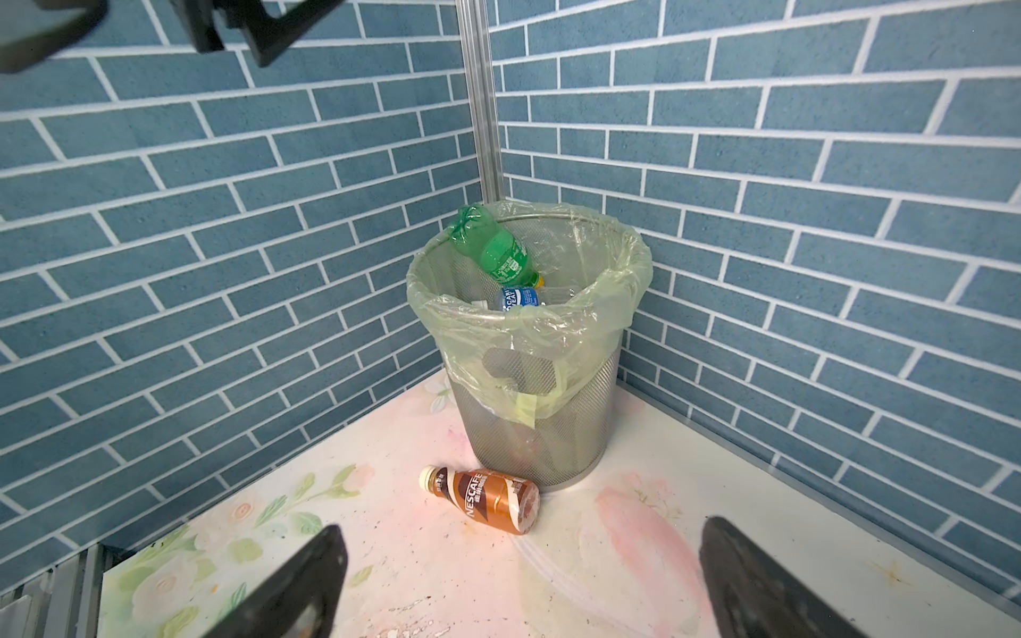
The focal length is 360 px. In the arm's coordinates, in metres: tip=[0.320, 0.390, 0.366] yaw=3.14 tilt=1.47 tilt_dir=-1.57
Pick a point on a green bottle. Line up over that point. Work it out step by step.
Green bottle: pixel (495, 249)
Going straight down, the gripper lands: below the picture
Offset right in the picture ~ -0.032 m
Offset up in the picture ~ 0.420 m
Picture right, in the arm's axes = (cos(yaw), sin(yaw)) = (cos(3.14), sin(3.14)) = (-1.000, 0.002)
Picture up, in the arm's axes = (-sin(yaw), cos(yaw)) = (-0.002, -1.000)
Move = offset right * picture right + offset up * picture up = -0.032 * (-1.000, 0.002) + 0.420 * (-0.002, -1.000) = (0.031, -0.420) m
Goal = tip + move = (0.320, 0.390) + (0.031, -0.420) = (0.351, -0.030) m
Distance to move = sqrt(0.031**2 + (-0.420)**2) = 0.421 m
Lined up to begin with (within 0.02 m)? 0.421 >= 0.02, so no
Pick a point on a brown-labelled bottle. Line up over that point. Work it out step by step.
Brown-labelled bottle: pixel (485, 497)
Going straight down, the gripper lands: below the picture
Offset right in the picture ~ -0.058 m
Offset up in the picture ~ 0.216 m
Picture right, in the arm's axes = (cos(yaw), sin(yaw)) = (cos(3.14), sin(3.14)) = (-1.000, 0.002)
Picture up, in the arm's axes = (-sin(yaw), cos(yaw)) = (-0.002, -1.000)
Move = offset right * picture right + offset up * picture up = -0.058 * (-1.000, 0.002) + 0.216 * (-0.002, -1.000) = (0.058, -0.216) m
Goal = tip + move = (0.320, 0.390) + (0.058, -0.216) = (0.378, 0.174) m
Distance to move = sqrt(0.058**2 + (-0.216)**2) = 0.224 m
Lined up to begin with (within 0.02 m)? 0.224 >= 0.02, so no
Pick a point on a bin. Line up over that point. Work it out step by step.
Bin: pixel (530, 431)
Going straight down, the gripper lands: below the picture
Offset right in the picture ~ 0.002 m
Offset up in the picture ~ 0.244 m
Picture right, in the arm's axes = (cos(yaw), sin(yaw)) = (cos(3.14), sin(3.14)) = (-1.000, 0.002)
Picture up, in the arm's axes = (-sin(yaw), cos(yaw)) = (-0.002, -1.000)
Move = offset right * picture right + offset up * picture up = 0.002 * (-1.000, 0.002) + 0.244 * (-0.002, -1.000) = (-0.002, -0.244) m
Goal = tip + move = (0.320, 0.390) + (-0.002, -0.244) = (0.318, 0.146) m
Distance to move = sqrt((-0.002)**2 + (-0.244)**2) = 0.244 m
Lined up to begin with (within 0.02 m)? 0.244 >= 0.02, so no
